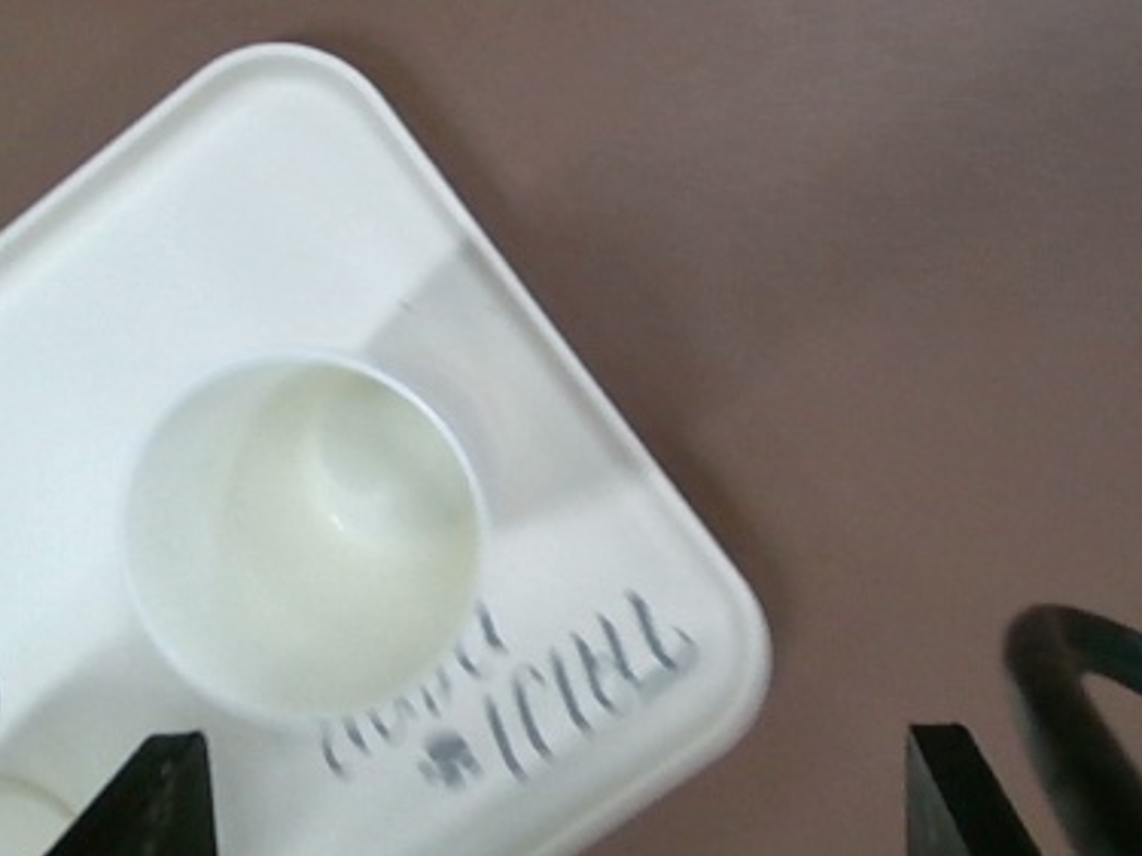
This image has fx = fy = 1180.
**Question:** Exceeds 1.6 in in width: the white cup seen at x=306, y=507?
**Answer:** Yes.

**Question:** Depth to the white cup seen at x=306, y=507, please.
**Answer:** Roughly 31.9 cm.

